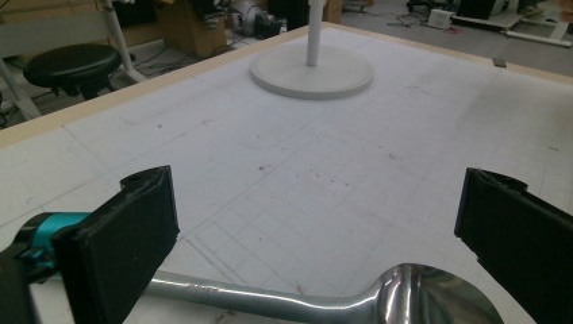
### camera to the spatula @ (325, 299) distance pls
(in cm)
20.4 centimetres

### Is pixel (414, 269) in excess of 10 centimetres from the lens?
yes

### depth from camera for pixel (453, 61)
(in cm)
56.0 centimetres

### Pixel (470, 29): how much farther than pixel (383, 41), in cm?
240.6 centimetres

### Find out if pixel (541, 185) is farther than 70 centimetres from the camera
no

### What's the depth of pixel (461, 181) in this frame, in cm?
30.0 centimetres

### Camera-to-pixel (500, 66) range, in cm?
55.5 centimetres

